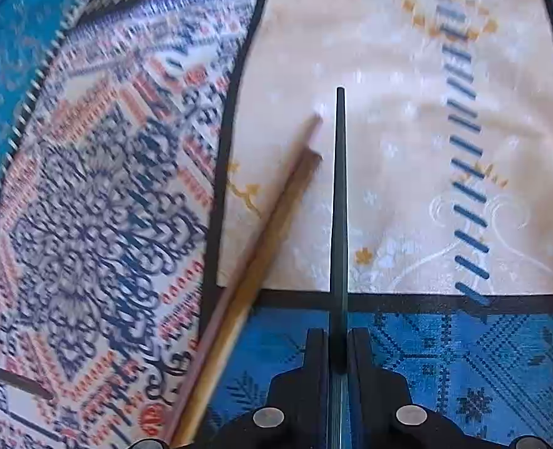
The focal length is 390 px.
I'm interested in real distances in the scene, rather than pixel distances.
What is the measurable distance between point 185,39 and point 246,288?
0.495ft

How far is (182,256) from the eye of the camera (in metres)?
0.165

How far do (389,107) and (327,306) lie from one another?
8.8 centimetres

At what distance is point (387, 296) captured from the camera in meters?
0.137

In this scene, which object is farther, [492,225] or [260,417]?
[492,225]

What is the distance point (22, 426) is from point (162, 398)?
11.3 cm

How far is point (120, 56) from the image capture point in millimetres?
219

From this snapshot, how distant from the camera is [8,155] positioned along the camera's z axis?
23.0 cm

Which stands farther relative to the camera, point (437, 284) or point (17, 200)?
point (17, 200)

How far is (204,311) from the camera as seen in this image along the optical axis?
155 millimetres

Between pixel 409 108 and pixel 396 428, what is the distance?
13.0 cm

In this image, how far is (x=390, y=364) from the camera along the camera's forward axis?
0.129m

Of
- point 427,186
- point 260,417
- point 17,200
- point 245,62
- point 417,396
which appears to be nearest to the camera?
point 260,417

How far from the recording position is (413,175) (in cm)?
14.6

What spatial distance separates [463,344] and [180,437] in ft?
0.395

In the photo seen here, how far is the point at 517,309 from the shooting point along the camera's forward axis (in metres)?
0.121

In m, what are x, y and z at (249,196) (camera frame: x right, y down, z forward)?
(-0.012, -0.012, 0.163)

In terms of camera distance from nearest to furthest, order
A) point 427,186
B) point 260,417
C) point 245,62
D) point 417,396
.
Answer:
1. point 260,417
2. point 417,396
3. point 427,186
4. point 245,62

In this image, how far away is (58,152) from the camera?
211 mm

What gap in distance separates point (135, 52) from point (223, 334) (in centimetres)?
17.9

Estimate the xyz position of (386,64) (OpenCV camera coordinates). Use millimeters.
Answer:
(48, -75, 162)

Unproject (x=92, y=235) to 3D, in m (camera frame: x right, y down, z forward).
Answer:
(-0.096, 0.004, 0.183)
